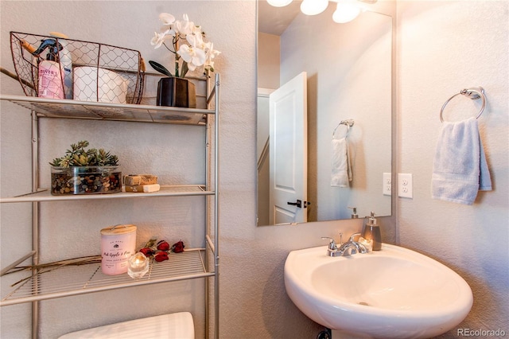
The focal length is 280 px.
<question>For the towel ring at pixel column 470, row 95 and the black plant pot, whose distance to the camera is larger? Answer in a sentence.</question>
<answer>The towel ring lies farther out.</answer>
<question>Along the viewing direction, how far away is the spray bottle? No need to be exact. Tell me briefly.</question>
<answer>Depth: 78cm.</answer>
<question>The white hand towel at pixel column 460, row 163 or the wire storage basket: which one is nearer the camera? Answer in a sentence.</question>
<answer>The closer one is the wire storage basket.</answer>
